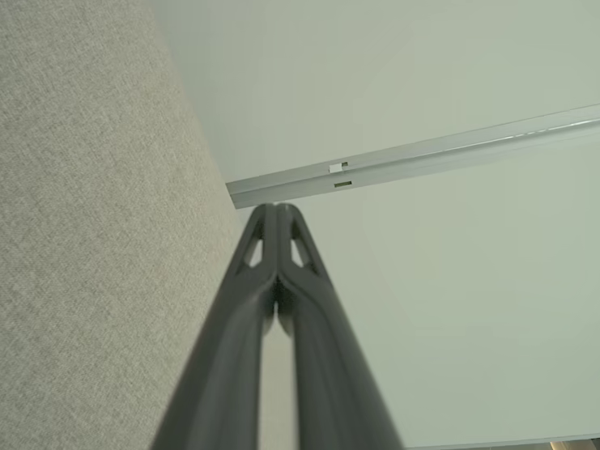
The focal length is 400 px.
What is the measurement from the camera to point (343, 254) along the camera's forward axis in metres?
0.873

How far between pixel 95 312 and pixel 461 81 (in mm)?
649

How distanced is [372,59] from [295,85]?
132 millimetres

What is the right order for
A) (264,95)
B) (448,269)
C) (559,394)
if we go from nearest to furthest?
(264,95)
(448,269)
(559,394)

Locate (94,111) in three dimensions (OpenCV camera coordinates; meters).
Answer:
(-0.122, -0.067, 0.218)

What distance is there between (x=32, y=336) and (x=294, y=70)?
589 mm

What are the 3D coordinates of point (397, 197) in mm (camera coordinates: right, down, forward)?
(188, -55, 785)

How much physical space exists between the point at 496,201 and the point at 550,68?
0.808ft

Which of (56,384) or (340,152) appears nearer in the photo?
(56,384)

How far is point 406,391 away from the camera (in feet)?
3.621

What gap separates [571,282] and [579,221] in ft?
0.495

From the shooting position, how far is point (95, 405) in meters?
0.191

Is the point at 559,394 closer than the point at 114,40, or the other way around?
the point at 114,40

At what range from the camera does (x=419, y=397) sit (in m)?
1.112

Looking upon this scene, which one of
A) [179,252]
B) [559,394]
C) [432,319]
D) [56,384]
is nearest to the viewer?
[56,384]

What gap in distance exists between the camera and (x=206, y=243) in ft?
1.135

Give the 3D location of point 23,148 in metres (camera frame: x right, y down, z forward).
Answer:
(-0.127, -0.035, 0.165)

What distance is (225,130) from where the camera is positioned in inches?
28.16

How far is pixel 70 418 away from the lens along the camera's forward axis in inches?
6.93

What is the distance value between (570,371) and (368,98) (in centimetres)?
82.7

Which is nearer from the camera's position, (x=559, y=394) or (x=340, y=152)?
(x=340, y=152)

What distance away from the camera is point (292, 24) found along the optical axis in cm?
61.0

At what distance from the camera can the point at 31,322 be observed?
6.34 inches
